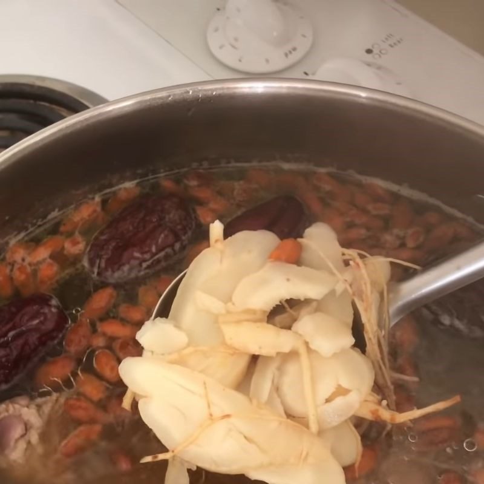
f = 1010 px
> The length of the dark red date located at 140,238 is what?
3.8cm
> How long is the white ginseng slice located at 281,285 please?
2.9cm
> Determine whether the dark red date located at 140,238 is narrower than 4cm. (yes/no)
yes
> I'm wondering how far the dark red date located at 140,238 is from the white ginseng slice located at 281,285.
6.2cm
> distance camera the dark red date located at 140,238
32.1cm
> Tell me the distance from the viewpoint to the white ginseng slice located at 281,285.
27.9cm
